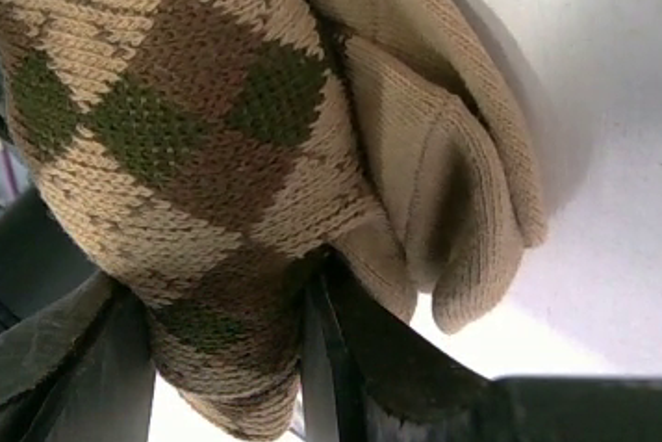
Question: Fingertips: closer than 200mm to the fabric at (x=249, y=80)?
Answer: Yes.

